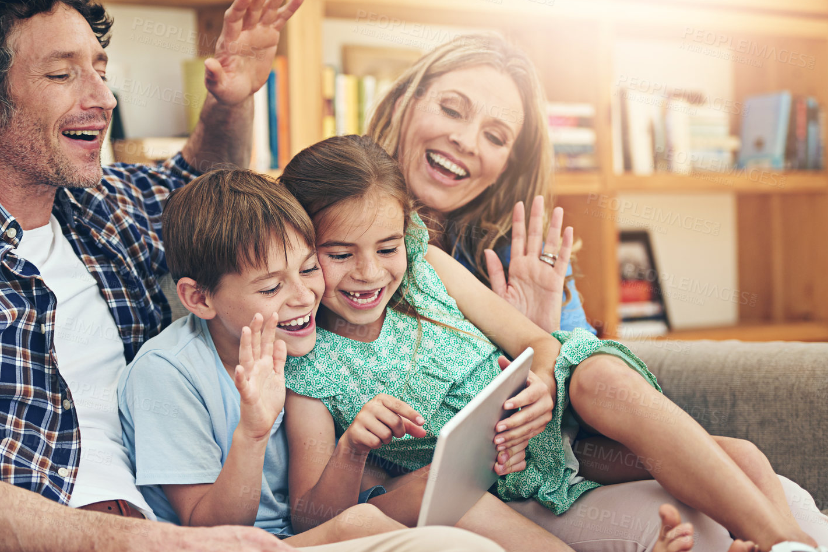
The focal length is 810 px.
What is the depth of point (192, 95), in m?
2.393
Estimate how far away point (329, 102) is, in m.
2.445
